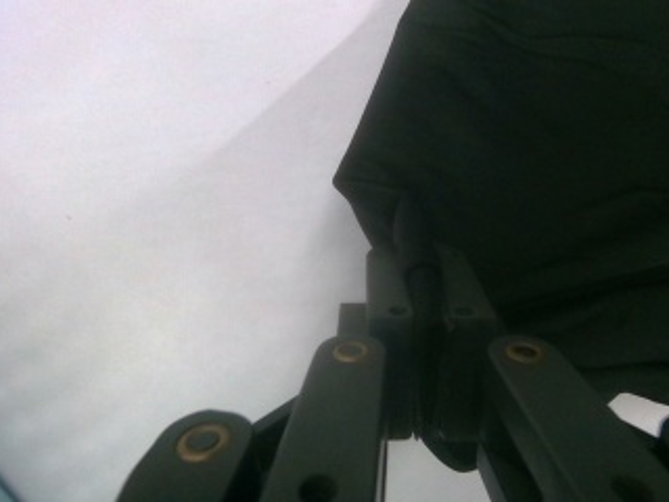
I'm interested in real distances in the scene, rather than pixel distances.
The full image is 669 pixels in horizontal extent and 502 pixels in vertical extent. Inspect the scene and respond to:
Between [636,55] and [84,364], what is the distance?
231mm

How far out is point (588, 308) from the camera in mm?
164

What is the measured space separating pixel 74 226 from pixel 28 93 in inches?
1.83

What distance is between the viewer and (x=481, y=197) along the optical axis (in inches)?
6.46

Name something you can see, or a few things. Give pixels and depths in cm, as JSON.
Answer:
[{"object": "black cloth", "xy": [594, 157], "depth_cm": 16.5}]

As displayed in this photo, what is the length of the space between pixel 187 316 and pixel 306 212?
56mm

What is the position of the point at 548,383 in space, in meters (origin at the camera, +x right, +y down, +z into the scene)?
(0.030, 0.019, 0.062)

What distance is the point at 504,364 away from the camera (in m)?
0.067

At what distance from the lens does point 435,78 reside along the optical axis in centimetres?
16.1

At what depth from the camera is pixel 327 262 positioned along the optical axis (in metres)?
0.167

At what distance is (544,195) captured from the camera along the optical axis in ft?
0.542

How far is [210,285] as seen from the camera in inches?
6.50

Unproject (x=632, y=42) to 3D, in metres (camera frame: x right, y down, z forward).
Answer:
(0.113, -0.079, 0.163)

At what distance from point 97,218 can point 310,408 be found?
133 millimetres

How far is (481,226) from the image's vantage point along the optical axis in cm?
16.4
